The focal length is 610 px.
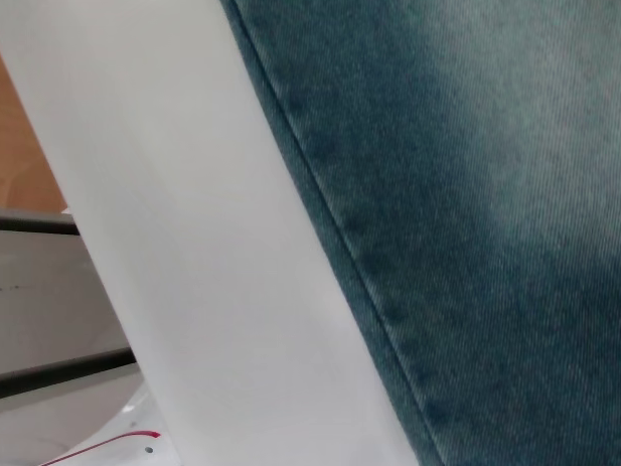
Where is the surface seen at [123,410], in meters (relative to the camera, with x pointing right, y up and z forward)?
(-0.202, -0.191, 0.663)

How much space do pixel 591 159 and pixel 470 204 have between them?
3.8 cm

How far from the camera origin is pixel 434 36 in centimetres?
20.7

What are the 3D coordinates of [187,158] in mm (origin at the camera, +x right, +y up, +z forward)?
(-48, 29, 241)

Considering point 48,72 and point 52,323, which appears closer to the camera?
point 48,72

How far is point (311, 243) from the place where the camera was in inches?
8.75

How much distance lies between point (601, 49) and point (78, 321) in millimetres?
498

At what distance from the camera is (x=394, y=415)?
0.21 metres

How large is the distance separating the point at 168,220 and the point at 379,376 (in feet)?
0.34

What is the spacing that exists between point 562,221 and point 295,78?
4.11 inches

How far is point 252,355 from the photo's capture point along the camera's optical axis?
0.23m

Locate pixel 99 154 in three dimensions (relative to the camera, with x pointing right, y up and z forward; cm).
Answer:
(-8.8, 3.3, 25.6)

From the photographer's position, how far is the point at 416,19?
0.21m

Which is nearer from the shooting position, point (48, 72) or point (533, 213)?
point (533, 213)

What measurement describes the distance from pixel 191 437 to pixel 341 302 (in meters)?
0.08

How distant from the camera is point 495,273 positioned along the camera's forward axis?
19.7 cm

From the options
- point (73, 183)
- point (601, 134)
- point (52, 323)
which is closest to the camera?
point (601, 134)

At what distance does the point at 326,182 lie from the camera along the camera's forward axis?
21.8cm

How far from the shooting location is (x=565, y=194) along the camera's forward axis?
7.51 inches

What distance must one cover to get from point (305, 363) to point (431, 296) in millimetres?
53

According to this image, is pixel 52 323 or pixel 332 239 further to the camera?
pixel 52 323

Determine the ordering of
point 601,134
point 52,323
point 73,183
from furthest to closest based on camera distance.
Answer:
point 52,323
point 73,183
point 601,134

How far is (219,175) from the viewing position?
23.6 centimetres
